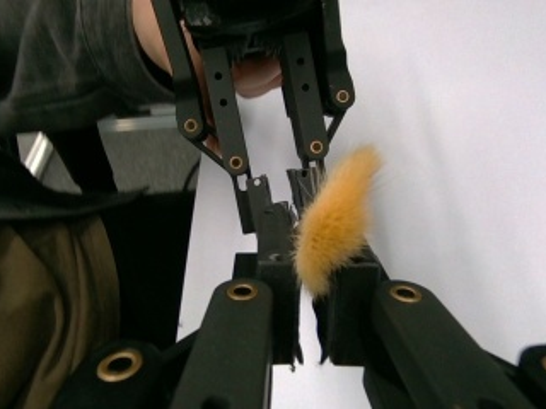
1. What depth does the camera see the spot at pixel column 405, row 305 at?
I'd say 0.066 meters.
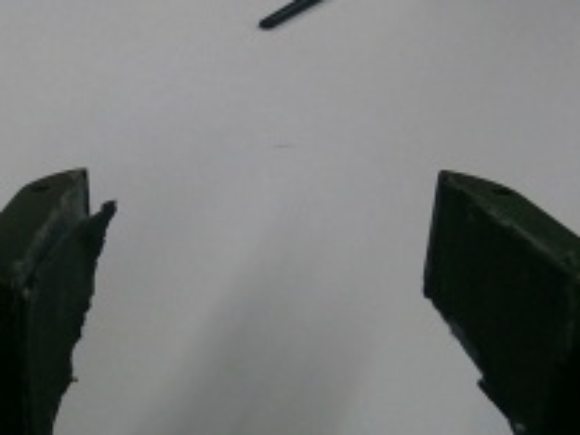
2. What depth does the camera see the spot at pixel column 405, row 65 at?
I'd say 0.263 meters.
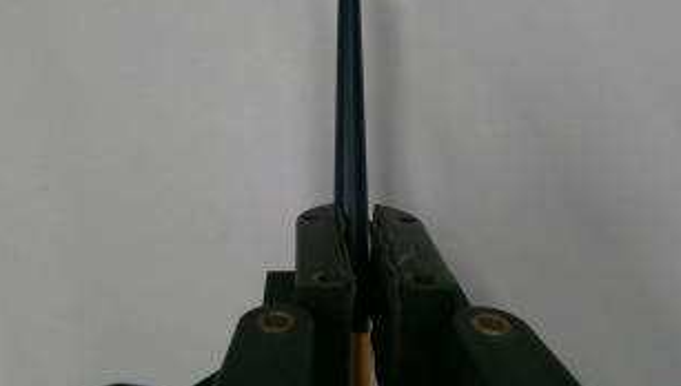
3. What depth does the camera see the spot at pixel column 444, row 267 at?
I'd say 0.078 meters.
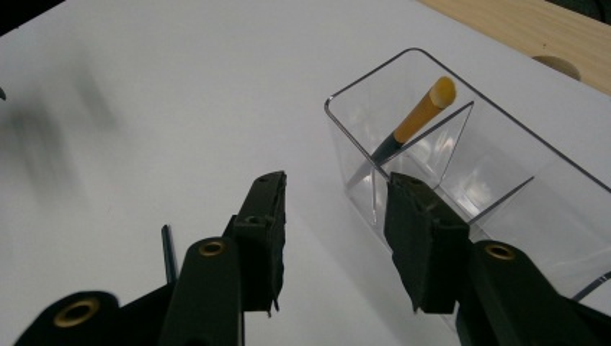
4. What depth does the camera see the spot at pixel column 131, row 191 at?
I'd say 0.290 meters.
